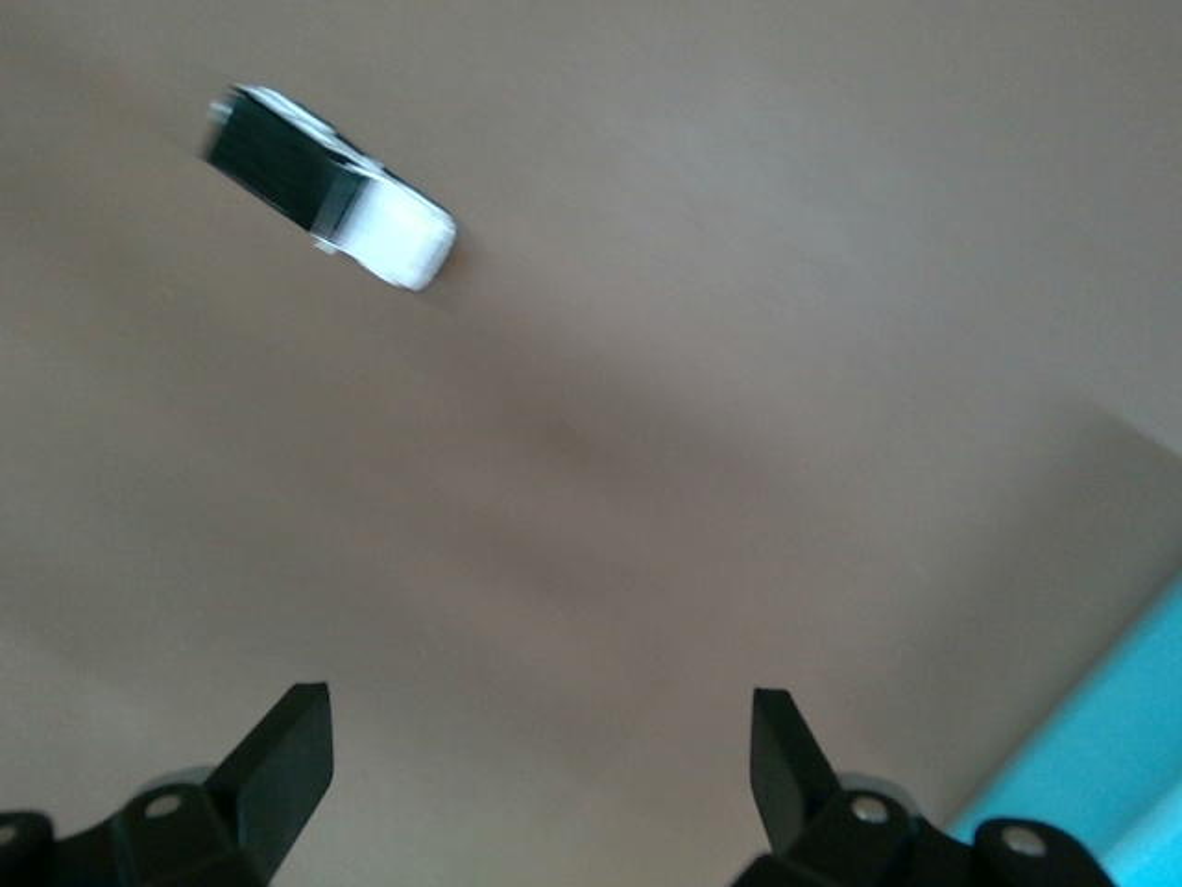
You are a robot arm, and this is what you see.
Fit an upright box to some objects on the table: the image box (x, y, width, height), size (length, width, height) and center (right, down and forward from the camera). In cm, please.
white toy car: [205, 85, 251, 205], [12.9, 5.0, 4.7], [-13.6, -13.8, 39.0] cm

